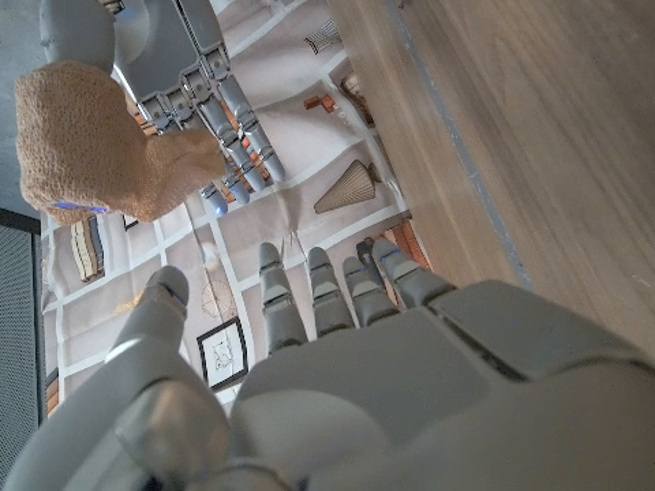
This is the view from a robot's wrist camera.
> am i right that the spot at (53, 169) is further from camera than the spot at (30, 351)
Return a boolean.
false
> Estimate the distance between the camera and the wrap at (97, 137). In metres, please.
0.169 metres
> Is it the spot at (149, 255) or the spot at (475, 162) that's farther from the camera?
the spot at (149, 255)
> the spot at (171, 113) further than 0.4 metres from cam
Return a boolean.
false
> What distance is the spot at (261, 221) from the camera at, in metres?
0.608 metres
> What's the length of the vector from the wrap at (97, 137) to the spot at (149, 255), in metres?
0.540 metres
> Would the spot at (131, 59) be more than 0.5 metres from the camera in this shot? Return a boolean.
false
